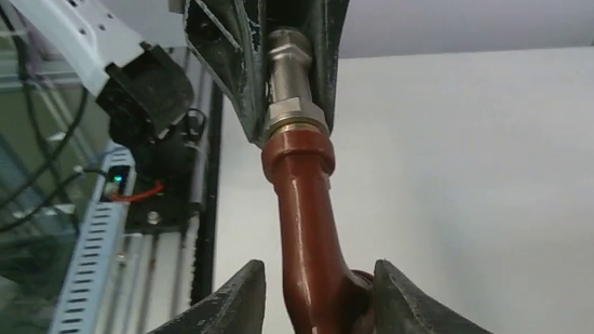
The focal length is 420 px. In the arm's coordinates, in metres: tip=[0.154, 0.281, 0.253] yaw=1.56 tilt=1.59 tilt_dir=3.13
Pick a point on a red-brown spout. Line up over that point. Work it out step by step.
Red-brown spout: at (326, 296)
Spot straight below the gripper: (318, 268)
Error right in the image ~ 0.002 m
Error up in the image ~ -0.020 m
Image right, in the arm's axes = (cos(yaw), sin(yaw)) = (cos(1.56), sin(1.56)) = (0.011, 1.000)
Image up, in the arm's axes = (-sin(yaw), cos(yaw)) = (-1.000, 0.011)
Move = error right * image right + error up * image up = 0.002 * (0.011, 1.000) + (-0.020) * (-1.000, 0.011) = (0.020, 0.002) m
Target = tip + move = (0.154, 0.281) + (0.020, 0.002) = (0.174, 0.283) m
Length of the move = sqrt(0.020**2 + 0.002**2) = 0.02010 m
Lined up before the move (within 0.02 m)? 0.02010 >= 0.02, so no
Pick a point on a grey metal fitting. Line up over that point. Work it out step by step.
Grey metal fitting: at (291, 54)
Spot straight below the gripper: (318, 268)
Error right in the image ~ -0.012 m
Error up in the image ~ 0.085 m
Image right, in the arm's axes = (cos(yaw), sin(yaw)) = (cos(1.56), sin(1.56)) = (0.011, 1.000)
Image up, in the arm's axes = (-sin(yaw), cos(yaw)) = (-1.000, 0.011)
Move = error right * image right + error up * image up = -0.012 * (0.011, 1.000) + 0.085 * (-1.000, 0.011) = (-0.085, -0.011) m
Target = tip + move = (0.154, 0.281) + (-0.085, -0.011) = (0.069, 0.270) m
Length of the move = sqrt((-0.085)**2 + (-0.011)**2) = 0.086 m
Lined up before the move (within 0.02 m)? 0.086 >= 0.02, so no
